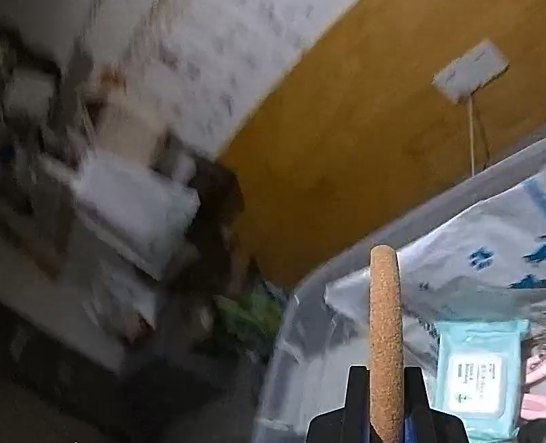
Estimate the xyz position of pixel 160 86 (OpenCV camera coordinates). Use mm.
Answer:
(-348, -397, 1162)

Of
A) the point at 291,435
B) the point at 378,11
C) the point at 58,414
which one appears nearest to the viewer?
the point at 291,435

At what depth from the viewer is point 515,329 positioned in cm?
37.2

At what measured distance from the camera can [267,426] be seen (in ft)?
1.32

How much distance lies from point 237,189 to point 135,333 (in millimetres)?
829

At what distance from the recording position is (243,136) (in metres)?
1.21

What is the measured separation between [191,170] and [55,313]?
1.29 metres

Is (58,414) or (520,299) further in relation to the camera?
(58,414)

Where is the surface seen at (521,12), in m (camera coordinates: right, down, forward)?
(0.514, -0.499, 0.734)

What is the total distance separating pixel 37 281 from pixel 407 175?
1.92 m

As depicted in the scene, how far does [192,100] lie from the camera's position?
3.855 feet

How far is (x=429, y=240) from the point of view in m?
0.37

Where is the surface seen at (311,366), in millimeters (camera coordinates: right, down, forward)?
(41, 169, 468)

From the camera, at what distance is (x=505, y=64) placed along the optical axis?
82.9 centimetres

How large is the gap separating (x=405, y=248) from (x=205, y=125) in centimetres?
95.8

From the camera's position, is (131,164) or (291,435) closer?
(291,435)

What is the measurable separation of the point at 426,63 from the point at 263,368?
113.6 cm

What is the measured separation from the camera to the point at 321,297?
1.624ft

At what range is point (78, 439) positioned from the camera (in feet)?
6.69

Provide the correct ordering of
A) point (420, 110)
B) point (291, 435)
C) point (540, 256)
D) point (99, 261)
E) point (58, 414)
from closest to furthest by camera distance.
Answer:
1. point (540, 256)
2. point (291, 435)
3. point (420, 110)
4. point (99, 261)
5. point (58, 414)

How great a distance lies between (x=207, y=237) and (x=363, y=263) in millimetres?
1092

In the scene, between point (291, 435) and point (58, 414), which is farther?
point (58, 414)

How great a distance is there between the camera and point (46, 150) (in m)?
1.35
